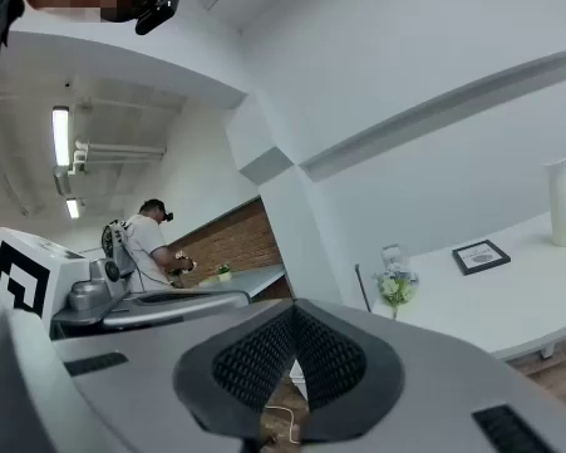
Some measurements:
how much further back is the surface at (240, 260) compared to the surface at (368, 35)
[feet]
by 4.5 ft
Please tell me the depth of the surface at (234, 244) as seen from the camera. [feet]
7.2 ft from the camera.
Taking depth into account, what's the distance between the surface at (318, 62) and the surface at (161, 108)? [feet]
Somewhere around 7.1 ft.
